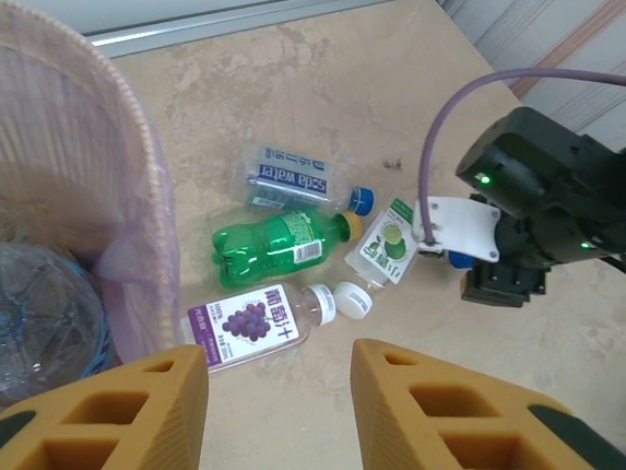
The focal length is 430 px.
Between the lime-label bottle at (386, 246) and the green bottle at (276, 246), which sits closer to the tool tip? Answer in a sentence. The green bottle is the nearer one.
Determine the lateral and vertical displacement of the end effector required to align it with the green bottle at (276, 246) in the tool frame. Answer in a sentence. To line the gripper up with the green bottle at (276, 246) in its own frame, it should move 0.2 cm right and 14.3 cm down.
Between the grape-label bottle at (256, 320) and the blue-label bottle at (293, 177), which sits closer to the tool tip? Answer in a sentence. The grape-label bottle is the nearer one.
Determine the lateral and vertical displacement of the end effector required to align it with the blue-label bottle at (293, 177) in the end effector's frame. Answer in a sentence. The sideways and vertical offset from the gripper's axis to the blue-label bottle at (293, 177) is 1.9 cm right and 9.9 cm down.
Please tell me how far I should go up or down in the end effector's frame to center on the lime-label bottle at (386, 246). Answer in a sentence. The TCP, moving up or down in the gripper's own frame to center on the lime-label bottle at (386, 246), needs to go 17.1 cm down.
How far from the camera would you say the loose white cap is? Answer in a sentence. It's 42.4 cm away.
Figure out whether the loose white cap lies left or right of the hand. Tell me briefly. My answer: right.
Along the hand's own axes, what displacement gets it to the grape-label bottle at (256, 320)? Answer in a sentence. The gripper should go 1.7 cm left, 19.3 cm down and 23.3 cm forward.
